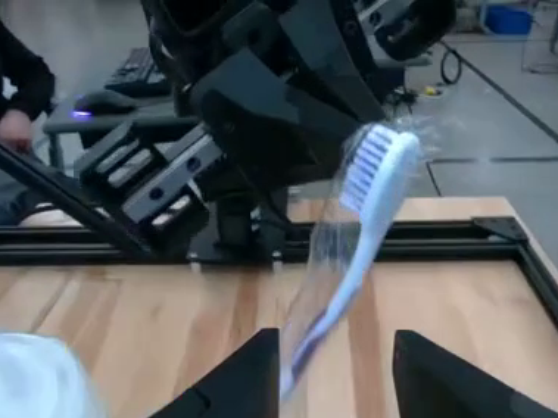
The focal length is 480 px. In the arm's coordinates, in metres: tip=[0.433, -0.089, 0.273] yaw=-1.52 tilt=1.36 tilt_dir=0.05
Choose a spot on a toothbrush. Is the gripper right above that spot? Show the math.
Toothbrush: at (373, 212)
Spot straight below the gripper: below the picture
Gap right in the picture ≈ 0.013 m
Gap up in the picture ≈ 0.046 m
Picture right, in the arm's axes = (cos(yaw), sin(yaw)) = (cos(-1.52), sin(-1.52)) = (0.051, -0.999)
Picture up, in the arm's axes = (-sin(yaw), cos(yaw)) = (0.999, 0.051)
Move = gap right × picture right + gap up × picture up = 0.013 × (0.051, -0.999) + 0.046 × (0.999, 0.051) = (0.047, -0.011) m
Goal = tip + move = (0.433, -0.089) + (0.047, -0.011) = (0.480, -0.100) m
Distance to move = √(0.047² + (-0.011)²) = 0.048 m
Lined up (within 0.02 m)? 0.048 ≥ 0.02, so no
